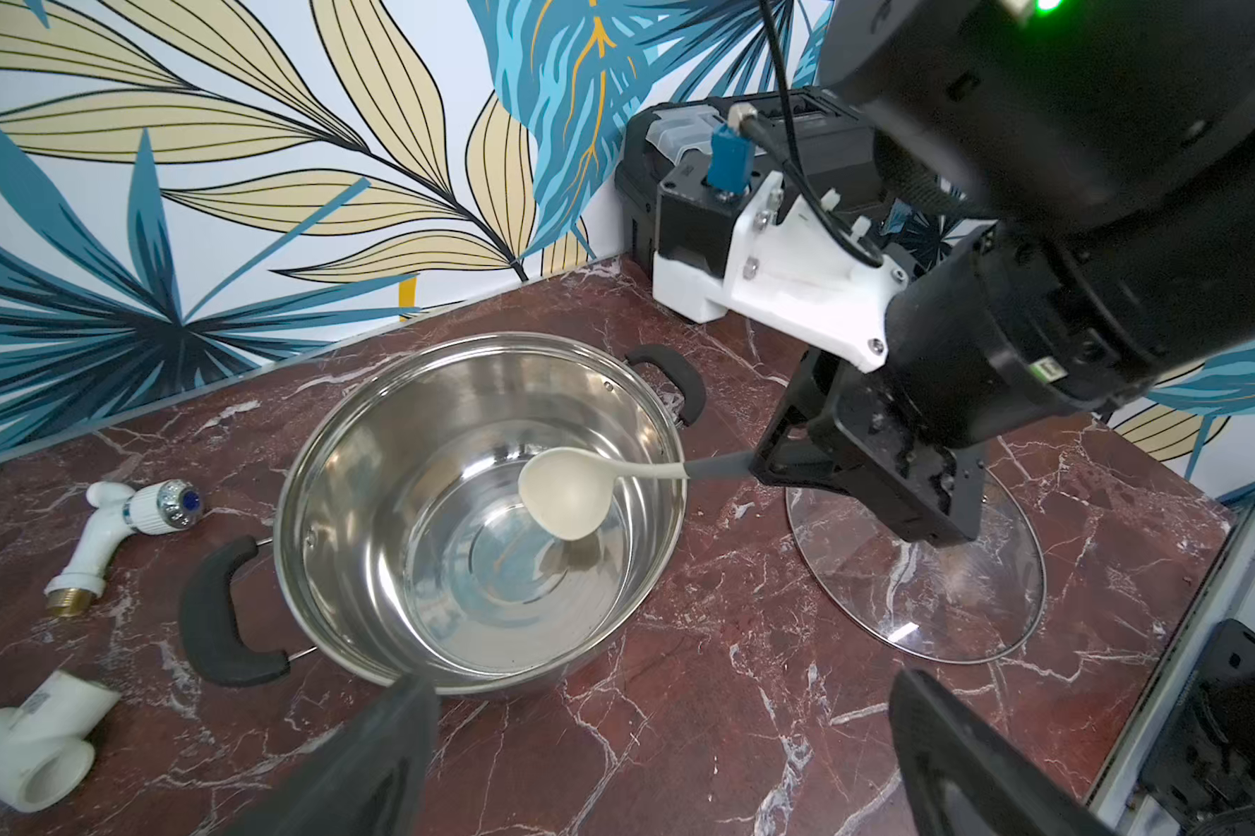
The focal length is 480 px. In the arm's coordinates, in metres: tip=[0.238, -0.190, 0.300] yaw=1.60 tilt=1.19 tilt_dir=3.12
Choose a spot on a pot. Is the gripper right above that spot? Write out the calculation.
Pot: pixel (425, 577)
Where the gripper would land: (609, 812)
Offset right in the image ≈ -0.161 m
Offset up in the image ≈ 0.141 m
Image right, in the arm's axes = (cos(yaw), sin(yaw)) = (cos(1.60), sin(1.60)) = (-0.029, 1.000)
Image up, in the arm's axes = (-sin(yaw), cos(yaw)) = (-1.000, -0.029)
Move = offset right × image right + offset up × image up = -0.161 × (-0.029, 1.000) + 0.141 × (-1.000, -0.029) = (-0.136, -0.165) m
New position = tip + move = (0.238, -0.190) + (-0.136, -0.165) = (0.102, -0.355) m
Distance to move = √((-0.136)² + (-0.165)²) = 0.214 m
Lined up (within 0.02 m)? 0.214 ≥ 0.02, so no
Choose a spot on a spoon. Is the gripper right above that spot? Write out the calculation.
Spoon: pixel (566, 483)
Where the gripper would land: (609, 812)
Offset right in the image ≈ -0.051 m
Offset up in the image ≈ 0.192 m
Image right, in the arm's axes = (cos(yaw), sin(yaw)) = (cos(1.60), sin(1.60)) = (-0.029, 1.000)
Image up, in the arm's axes = (-sin(yaw), cos(yaw)) = (-1.000, -0.029)
Move = offset right × image right + offset up × image up = -0.051 × (-0.029, 1.000) + 0.192 × (-1.000, -0.029) = (-0.191, -0.057) m
New position = tip + move = (0.238, -0.190) + (-0.191, -0.057) = (0.047, -0.247) m
Distance to move = √((-0.191)² + (-0.057)²) = 0.199 m
Lined up (within 0.02 m)? 0.199 ≥ 0.02, so no
